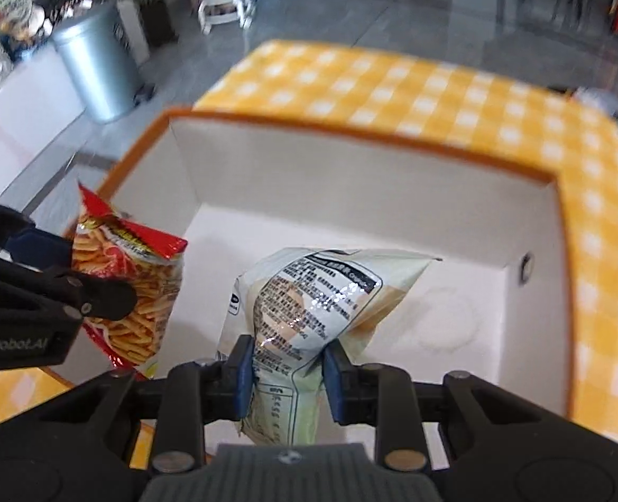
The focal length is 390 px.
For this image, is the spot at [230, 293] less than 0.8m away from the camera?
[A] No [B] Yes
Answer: B
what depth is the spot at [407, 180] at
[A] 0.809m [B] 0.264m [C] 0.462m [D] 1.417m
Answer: B
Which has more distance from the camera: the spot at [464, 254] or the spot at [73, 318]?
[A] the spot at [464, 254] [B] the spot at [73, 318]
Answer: A
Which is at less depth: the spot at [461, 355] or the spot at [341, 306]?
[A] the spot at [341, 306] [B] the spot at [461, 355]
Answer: A
